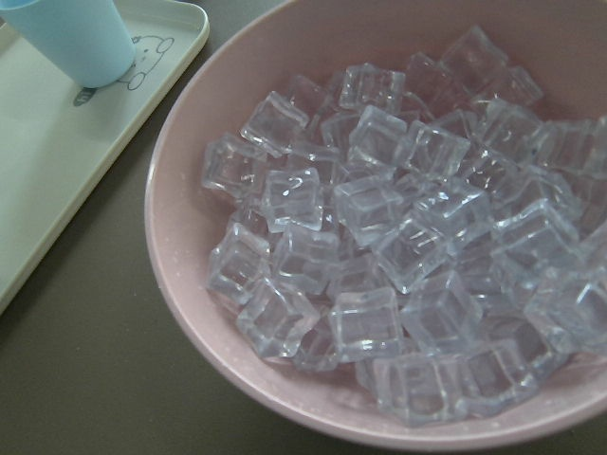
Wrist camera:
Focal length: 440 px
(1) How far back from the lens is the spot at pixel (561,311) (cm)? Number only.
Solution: 14.7
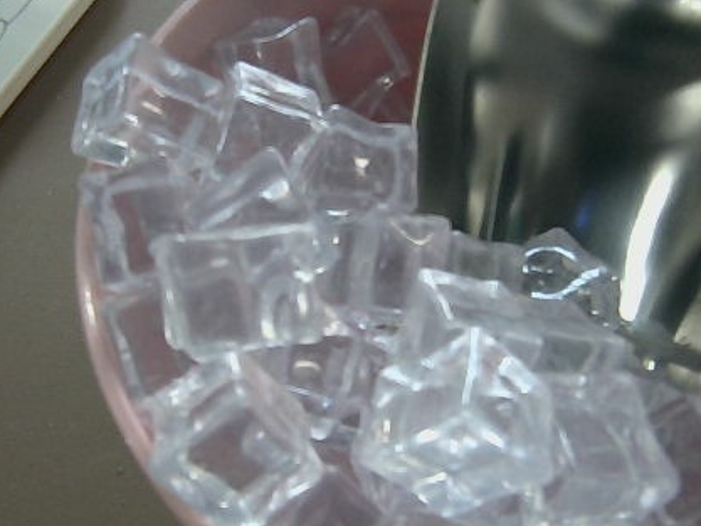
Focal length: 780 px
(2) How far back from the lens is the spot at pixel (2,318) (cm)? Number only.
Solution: 27.7
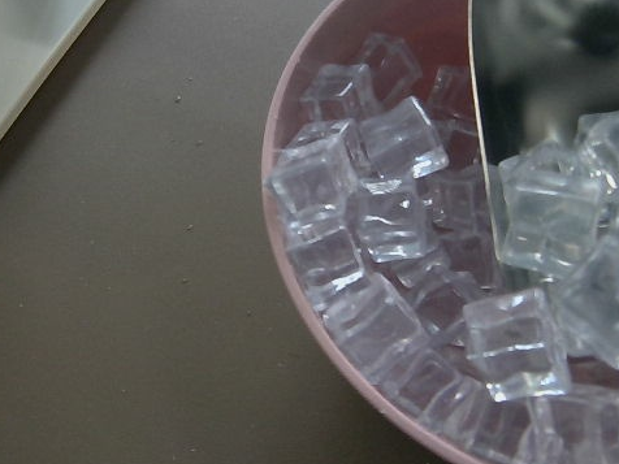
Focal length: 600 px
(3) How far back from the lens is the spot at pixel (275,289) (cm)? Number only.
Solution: 28.0
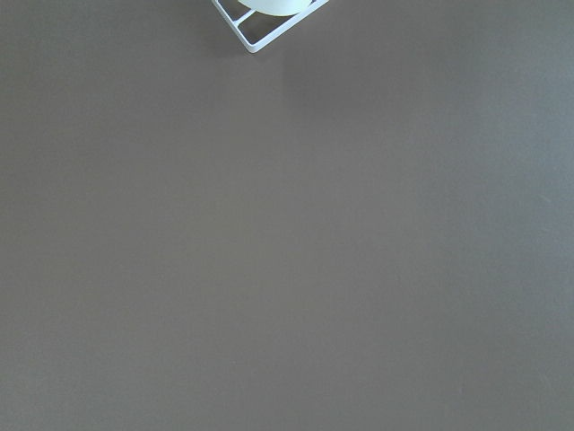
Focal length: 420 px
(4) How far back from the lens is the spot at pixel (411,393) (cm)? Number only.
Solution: 36.8
